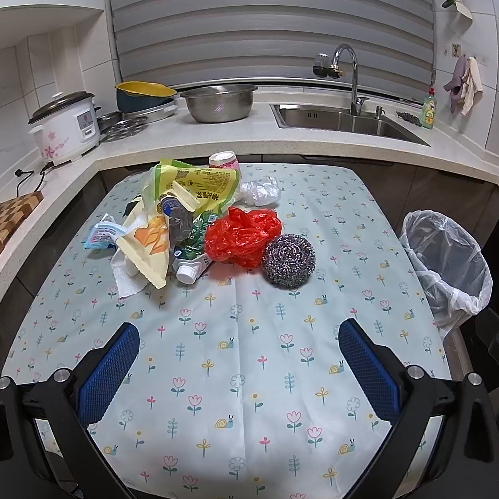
Suppose the image were accidentally flipped left-to-right. On which side of centre would the waste bin at (447, 260) then be, right or left? left
Is the waste bin at (447, 260) neither right of the centre nor in the exact middle of the photo? no
